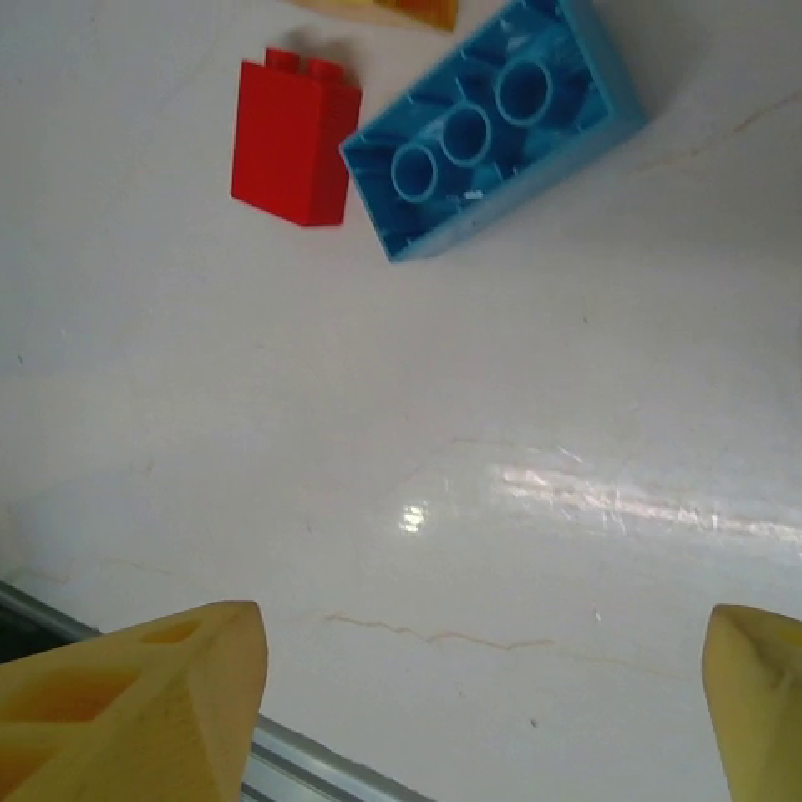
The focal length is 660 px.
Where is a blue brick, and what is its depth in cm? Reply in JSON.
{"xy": [497, 126], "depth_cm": 13.9}
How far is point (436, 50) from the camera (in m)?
0.165
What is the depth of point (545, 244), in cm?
16.3
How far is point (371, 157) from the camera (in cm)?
15.9
